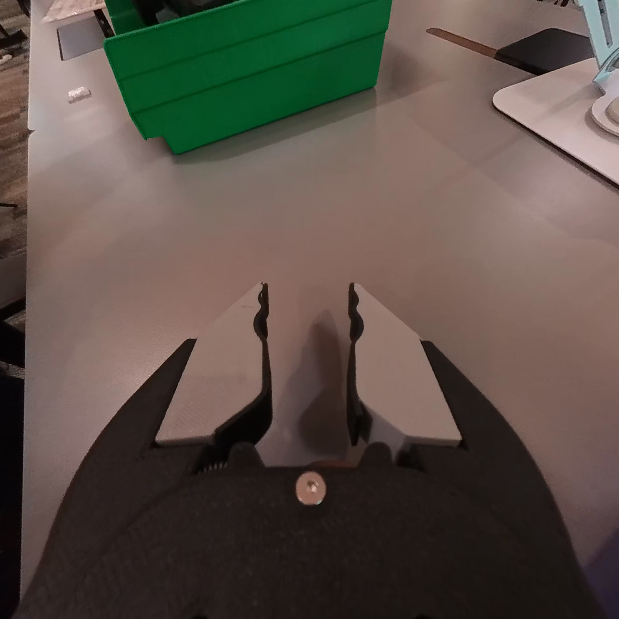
How far would I have to move to get from pixel column 339, row 163 to pixel column 157, row 405 in a straight line?
(A) 13cm
(B) 27cm
B
How far would I have to move to get from pixel column 80, row 29 to pixel column 486, row 293 in a straight line?
(A) 99cm
(B) 60cm
A
How far would I have to move to get from pixel column 250, row 60 to pixel column 357, row 378 in a straight line?
(A) 131cm
(B) 65cm
(C) 32cm
(D) 16cm
C
Determine whether pixel column 80, row 29 is positioned farther from the camera than pixel column 486, row 293.
(A) Yes
(B) No
A
distance camera pixel column 339, row 163
(A) 27cm
(B) 54cm
A
Tell me how far into the scene pixel column 250, row 60 sits, measured from the camera.
(A) 46cm
(B) 25cm
B
